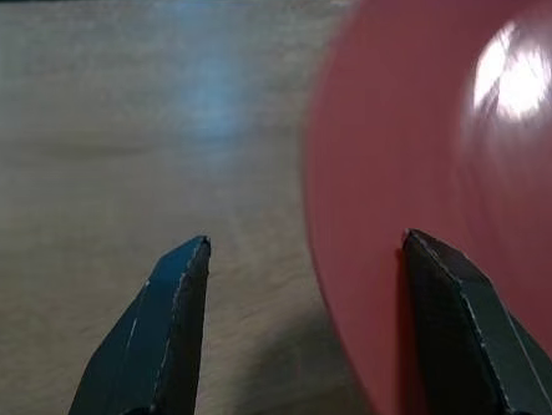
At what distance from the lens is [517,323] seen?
7.7 cm

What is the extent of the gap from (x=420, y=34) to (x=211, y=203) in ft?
0.515

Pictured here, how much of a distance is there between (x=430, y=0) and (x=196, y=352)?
96 millimetres

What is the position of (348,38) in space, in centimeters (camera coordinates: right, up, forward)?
(1.6, 3.8, 11.5)

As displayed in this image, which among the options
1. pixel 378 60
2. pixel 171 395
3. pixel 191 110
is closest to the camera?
pixel 171 395

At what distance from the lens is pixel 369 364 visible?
94 mm

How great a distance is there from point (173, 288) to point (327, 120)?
4.9 cm

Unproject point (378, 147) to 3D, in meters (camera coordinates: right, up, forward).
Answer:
(0.023, 0.013, 0.114)

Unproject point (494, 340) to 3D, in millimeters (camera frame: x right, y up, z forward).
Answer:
(31, -19, 74)

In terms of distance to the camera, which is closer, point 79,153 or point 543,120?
point 543,120

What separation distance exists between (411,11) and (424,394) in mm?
84

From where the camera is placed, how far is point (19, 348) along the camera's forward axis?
0.632 ft

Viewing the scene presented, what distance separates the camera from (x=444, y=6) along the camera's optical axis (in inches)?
4.87

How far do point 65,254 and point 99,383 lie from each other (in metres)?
0.170

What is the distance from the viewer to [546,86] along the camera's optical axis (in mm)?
129

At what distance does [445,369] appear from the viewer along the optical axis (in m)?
0.084

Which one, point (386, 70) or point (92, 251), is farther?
point (92, 251)

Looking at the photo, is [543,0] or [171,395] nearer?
[171,395]

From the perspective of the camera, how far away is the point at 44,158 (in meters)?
0.267

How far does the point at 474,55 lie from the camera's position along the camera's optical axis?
5.07 inches

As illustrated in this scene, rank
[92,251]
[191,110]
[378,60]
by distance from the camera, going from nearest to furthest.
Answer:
1. [378,60]
2. [92,251]
3. [191,110]

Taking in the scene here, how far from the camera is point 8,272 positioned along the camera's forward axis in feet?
0.705

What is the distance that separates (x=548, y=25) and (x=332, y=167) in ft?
0.243
